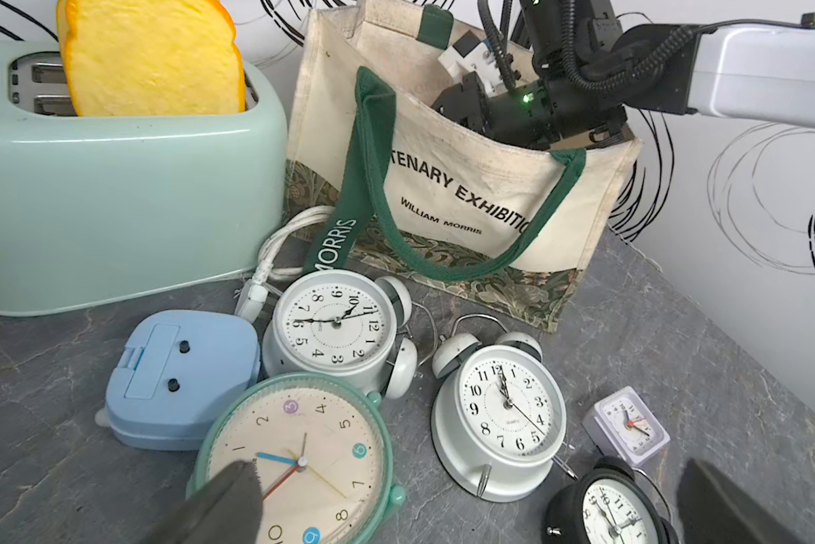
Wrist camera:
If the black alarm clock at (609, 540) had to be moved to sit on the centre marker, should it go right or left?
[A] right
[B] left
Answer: [B]
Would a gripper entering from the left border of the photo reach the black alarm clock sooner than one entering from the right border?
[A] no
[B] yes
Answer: [A]
